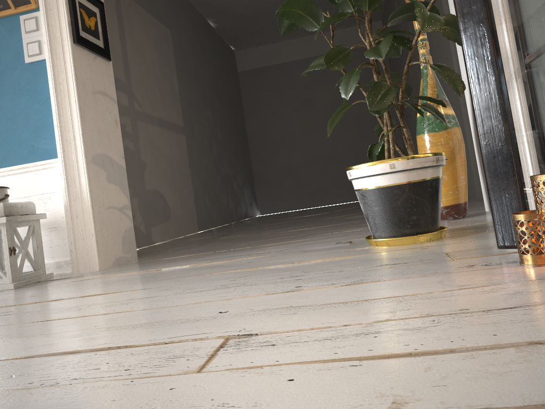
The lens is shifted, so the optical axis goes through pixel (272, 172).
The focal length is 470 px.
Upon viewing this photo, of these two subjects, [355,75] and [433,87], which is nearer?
[355,75]

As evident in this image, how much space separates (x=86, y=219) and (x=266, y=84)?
637 centimetres

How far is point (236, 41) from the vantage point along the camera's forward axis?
26.3 feet

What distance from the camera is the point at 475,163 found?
11.7ft

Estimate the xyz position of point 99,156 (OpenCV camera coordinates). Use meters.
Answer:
(-0.93, -0.08, 2.52)

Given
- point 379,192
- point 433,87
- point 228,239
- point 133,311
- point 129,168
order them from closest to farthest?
point 133,311 < point 379,192 < point 433,87 < point 228,239 < point 129,168

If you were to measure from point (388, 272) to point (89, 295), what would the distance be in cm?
96

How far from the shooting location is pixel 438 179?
1628 mm

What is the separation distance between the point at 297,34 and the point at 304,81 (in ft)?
2.64

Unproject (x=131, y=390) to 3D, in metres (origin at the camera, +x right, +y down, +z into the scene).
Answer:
(-0.18, 0.28, 0.60)

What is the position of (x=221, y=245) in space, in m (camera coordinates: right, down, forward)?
(-0.30, 0.44, 2.82)

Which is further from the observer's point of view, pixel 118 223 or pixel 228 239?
pixel 228 239

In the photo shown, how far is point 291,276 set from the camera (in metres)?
1.30

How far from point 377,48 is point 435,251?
2.17 feet

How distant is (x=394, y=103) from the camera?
1.70 metres

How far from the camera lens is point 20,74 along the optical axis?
2.50 meters

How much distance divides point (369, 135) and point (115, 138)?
595cm

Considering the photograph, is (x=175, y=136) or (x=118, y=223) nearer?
(x=118, y=223)

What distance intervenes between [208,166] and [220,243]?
9.85ft

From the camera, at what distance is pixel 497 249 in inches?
48.6

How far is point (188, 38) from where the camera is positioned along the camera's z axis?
19.4 ft

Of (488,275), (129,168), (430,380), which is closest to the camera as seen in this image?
(430,380)

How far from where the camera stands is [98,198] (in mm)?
2448
